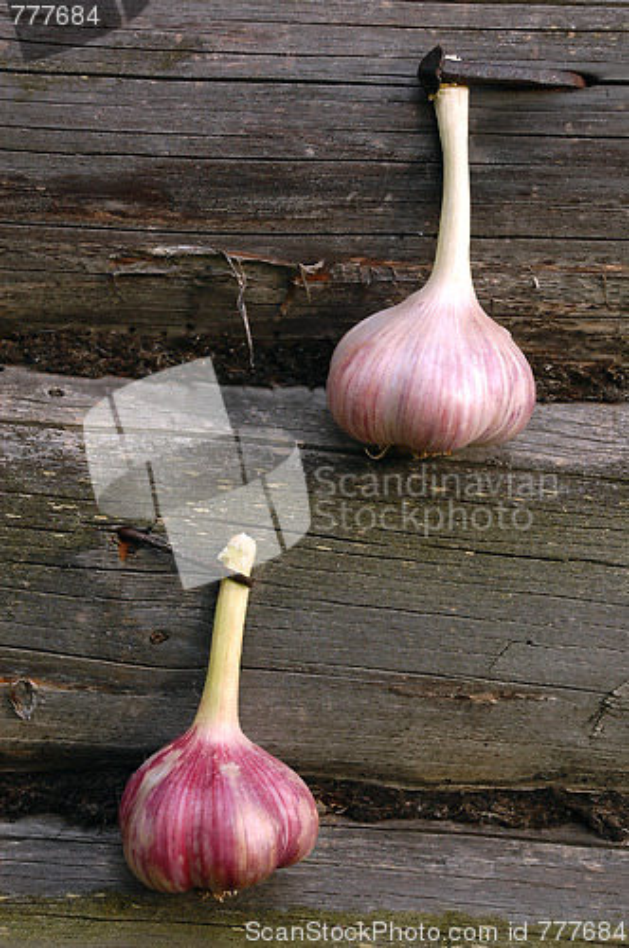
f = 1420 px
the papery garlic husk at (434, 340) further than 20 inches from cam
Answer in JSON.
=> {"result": false}
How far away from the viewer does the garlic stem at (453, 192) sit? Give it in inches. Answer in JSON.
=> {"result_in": 15.2}
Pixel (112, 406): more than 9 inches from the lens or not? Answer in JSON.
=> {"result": true}
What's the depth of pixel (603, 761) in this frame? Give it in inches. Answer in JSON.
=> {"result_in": 16.4}
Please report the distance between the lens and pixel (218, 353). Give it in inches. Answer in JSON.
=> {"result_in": 16.2}
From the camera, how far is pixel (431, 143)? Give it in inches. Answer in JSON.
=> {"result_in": 15.7}
